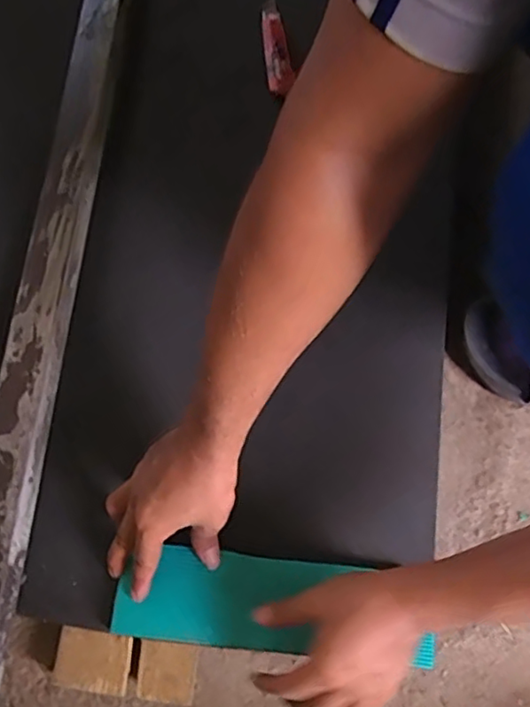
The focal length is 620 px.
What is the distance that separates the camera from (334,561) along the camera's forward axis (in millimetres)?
546

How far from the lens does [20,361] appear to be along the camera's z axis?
0.63 meters

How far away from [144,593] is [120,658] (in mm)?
70

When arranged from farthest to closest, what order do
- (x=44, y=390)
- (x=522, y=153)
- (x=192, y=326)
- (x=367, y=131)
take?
(x=192, y=326) → (x=44, y=390) → (x=367, y=131) → (x=522, y=153)

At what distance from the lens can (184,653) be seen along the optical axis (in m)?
0.54

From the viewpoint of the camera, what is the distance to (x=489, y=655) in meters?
0.54

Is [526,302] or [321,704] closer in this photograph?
[526,302]

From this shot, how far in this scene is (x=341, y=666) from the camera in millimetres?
439

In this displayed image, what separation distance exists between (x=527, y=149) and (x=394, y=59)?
0.08 m

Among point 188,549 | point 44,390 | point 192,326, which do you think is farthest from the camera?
point 192,326

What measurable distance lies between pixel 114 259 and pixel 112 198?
78mm

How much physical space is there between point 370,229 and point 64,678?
1.538ft

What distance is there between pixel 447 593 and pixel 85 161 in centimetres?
59.1

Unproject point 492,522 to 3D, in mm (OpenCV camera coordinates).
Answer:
(225, 168, 593)

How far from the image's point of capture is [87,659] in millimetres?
535

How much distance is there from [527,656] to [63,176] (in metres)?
0.69

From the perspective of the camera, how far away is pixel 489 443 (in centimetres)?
62.1

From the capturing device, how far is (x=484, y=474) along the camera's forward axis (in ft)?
2.01

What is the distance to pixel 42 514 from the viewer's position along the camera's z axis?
1.942 ft

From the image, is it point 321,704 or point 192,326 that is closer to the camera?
point 321,704

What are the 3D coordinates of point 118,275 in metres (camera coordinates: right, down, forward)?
(-0.164, -0.085, 0.699)

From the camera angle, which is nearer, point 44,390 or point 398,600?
point 398,600

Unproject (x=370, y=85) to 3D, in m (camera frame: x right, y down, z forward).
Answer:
(0.051, -0.130, 0.317)
